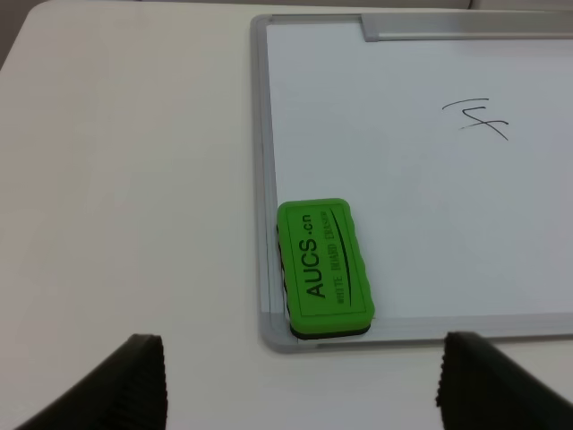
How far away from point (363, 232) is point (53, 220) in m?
0.24

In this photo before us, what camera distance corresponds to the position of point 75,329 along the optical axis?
369mm

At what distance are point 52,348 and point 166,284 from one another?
0.271 feet

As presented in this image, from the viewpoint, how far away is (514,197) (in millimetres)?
452

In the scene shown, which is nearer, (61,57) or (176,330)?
(176,330)

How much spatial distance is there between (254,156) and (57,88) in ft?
0.66

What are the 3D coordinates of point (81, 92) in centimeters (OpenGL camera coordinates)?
(-18.8, 11.1, -50.9)

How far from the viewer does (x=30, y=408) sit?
33.7cm

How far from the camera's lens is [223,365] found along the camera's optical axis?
0.36 meters

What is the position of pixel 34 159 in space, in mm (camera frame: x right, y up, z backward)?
(-209, 44, -457)

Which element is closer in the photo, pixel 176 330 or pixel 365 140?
pixel 176 330

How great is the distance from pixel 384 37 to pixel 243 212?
275 mm

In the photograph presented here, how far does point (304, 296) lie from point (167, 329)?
9.6 centimetres

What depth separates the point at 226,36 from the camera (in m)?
0.57

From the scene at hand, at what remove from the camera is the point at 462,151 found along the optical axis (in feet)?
1.58

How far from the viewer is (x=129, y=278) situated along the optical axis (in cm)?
39.3

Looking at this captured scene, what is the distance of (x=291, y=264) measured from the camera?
14.69 inches

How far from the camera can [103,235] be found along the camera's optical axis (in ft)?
1.36

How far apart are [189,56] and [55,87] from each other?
0.426 feet

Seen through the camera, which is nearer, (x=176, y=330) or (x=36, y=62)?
(x=176, y=330)

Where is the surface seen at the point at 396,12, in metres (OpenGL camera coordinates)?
(0.124, 0.223, -0.614)
